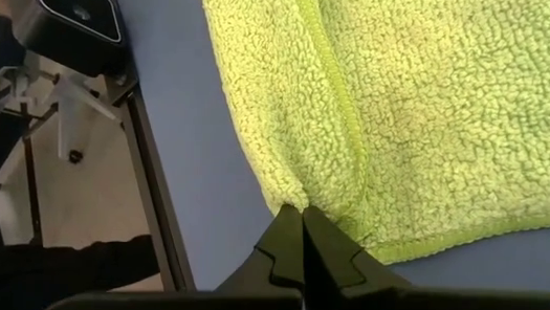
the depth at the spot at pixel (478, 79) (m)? approximately 0.105 meters
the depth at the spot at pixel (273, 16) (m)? approximately 0.123 meters
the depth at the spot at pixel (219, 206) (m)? approximately 0.156 meters
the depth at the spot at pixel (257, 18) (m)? approximately 0.125 meters
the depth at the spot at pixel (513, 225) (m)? approximately 0.096 meters
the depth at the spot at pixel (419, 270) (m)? approximately 0.110 meters
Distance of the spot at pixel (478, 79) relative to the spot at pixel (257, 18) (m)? approximately 0.076 meters
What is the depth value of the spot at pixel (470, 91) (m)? approximately 0.105 meters
